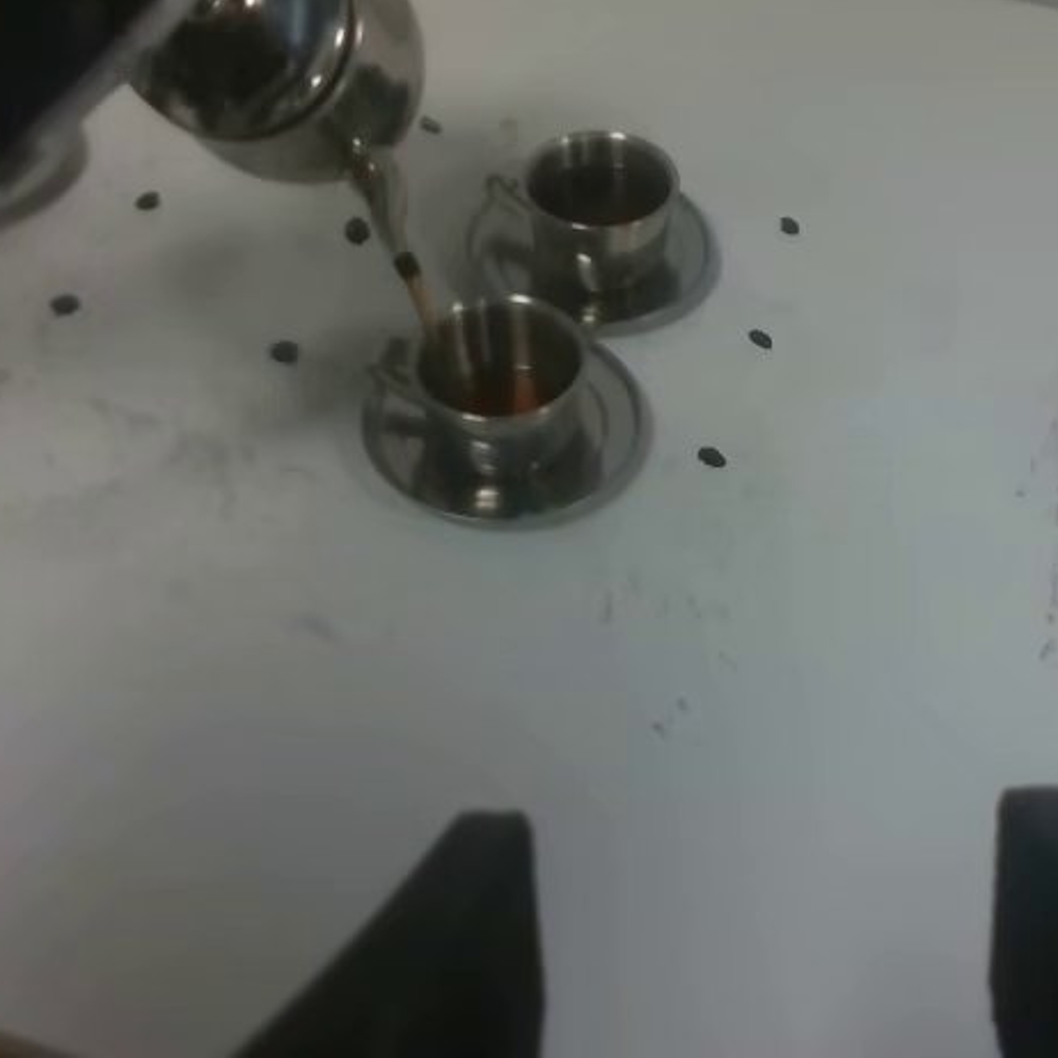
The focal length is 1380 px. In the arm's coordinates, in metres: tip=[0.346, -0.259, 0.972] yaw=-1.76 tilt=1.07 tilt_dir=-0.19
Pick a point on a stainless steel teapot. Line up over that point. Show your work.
Stainless steel teapot: pixel (280, 49)
Spot straight below the gripper: below the image
Error right in the image ≈ -0.110 m
Error up in the image ≈ 0.264 m
Image right, in the arm's axes = (cos(yaw), sin(yaw)) = (cos(-1.76), sin(-1.76)) = (-0.188, -0.982)
Image up, in the arm's axes = (-sin(yaw), cos(yaw)) = (0.982, -0.188)
Move = error right * image right + error up * image up = -0.110 * (-0.188, -0.982) + 0.264 * (0.982, -0.188) = (0.280, 0.058) m
Target = tip + move = (0.346, -0.259) + (0.280, 0.058) = (0.626, -0.201) m
Distance to move = sqrt(0.280^2 + 0.058^2) = 0.286 m
Lined up to begin with (within 0.02 m)? 0.286 >= 0.02, so no
